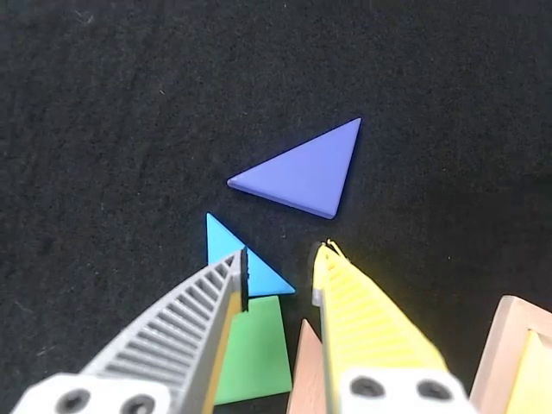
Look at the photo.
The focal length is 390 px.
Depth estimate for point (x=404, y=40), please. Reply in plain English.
It's roughly 19.7 centimeters from the lens.
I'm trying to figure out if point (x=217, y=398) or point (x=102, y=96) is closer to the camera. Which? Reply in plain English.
Going with point (x=217, y=398).
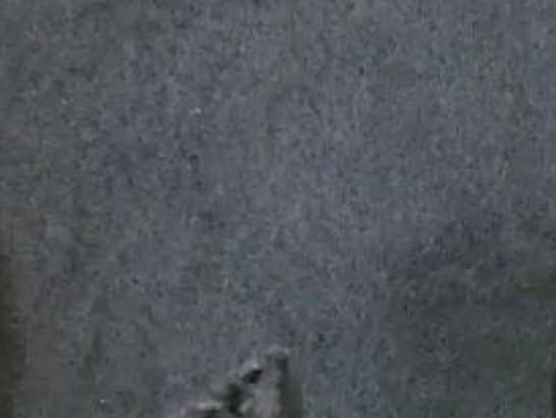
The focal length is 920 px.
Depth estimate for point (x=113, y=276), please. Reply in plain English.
It's roughly 15.5 centimeters from the lens.
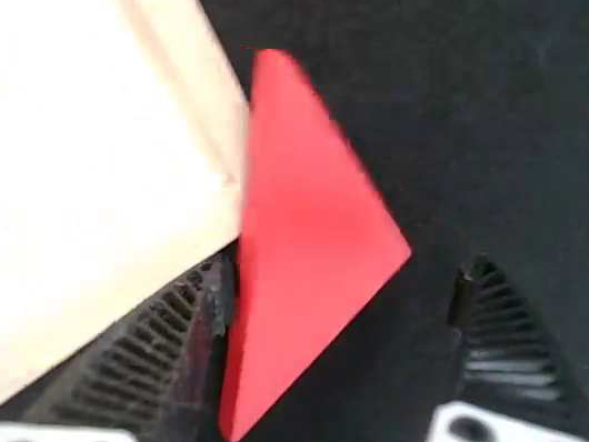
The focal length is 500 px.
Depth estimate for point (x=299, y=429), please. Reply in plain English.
It's roughly 14.9 centimeters from the lens.
